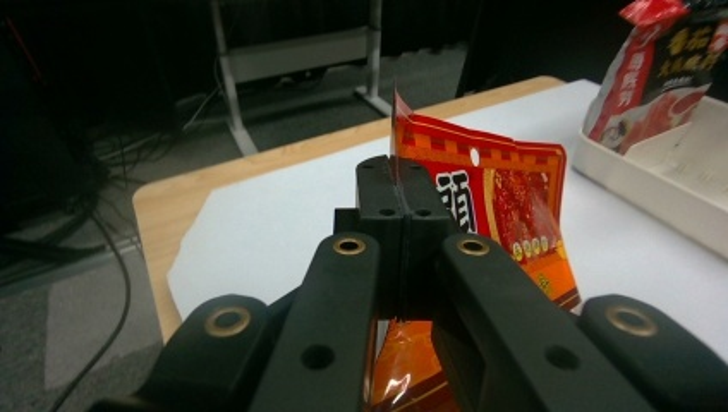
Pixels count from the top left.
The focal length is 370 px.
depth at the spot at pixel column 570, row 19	1.335 m
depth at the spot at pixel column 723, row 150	0.443 m
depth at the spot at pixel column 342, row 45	1.856 m
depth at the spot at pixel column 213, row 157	1.666 m
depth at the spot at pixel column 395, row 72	2.416 m
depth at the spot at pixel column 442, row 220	0.088 m
